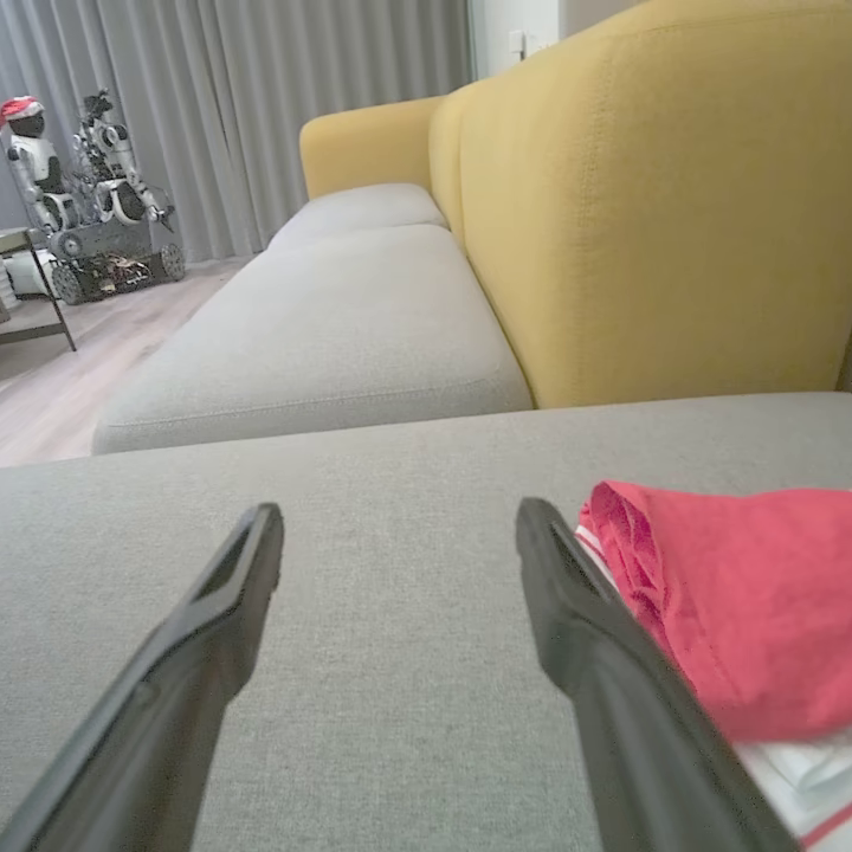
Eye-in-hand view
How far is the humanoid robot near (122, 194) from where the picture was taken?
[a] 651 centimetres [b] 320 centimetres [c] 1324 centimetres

b

